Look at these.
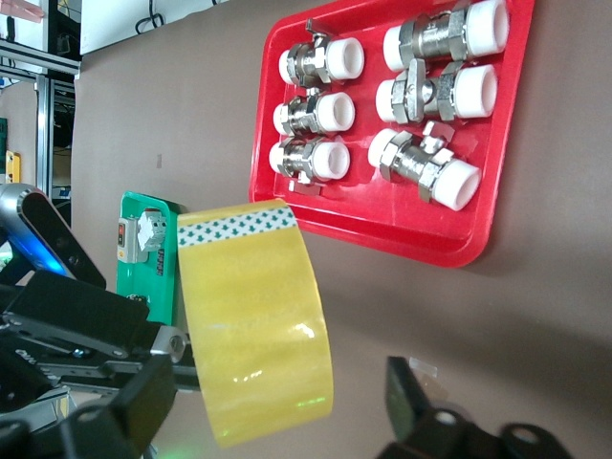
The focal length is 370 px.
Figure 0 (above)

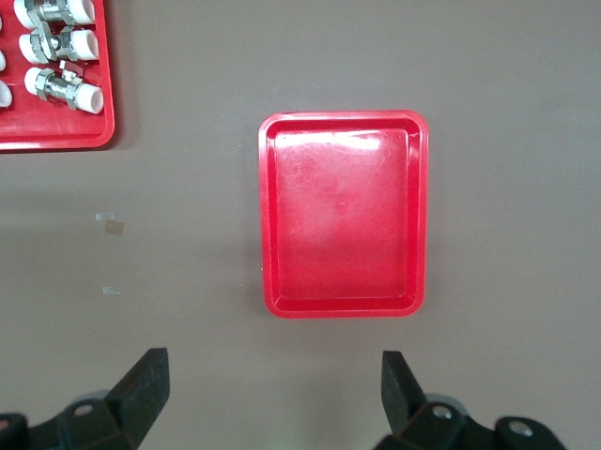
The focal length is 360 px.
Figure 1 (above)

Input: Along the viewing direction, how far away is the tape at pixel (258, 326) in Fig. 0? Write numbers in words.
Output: fourteen centimetres
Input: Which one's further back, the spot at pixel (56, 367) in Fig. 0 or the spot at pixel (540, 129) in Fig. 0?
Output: the spot at pixel (540, 129) in Fig. 0
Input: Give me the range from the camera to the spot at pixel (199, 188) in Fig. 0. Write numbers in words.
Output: sixty-nine centimetres
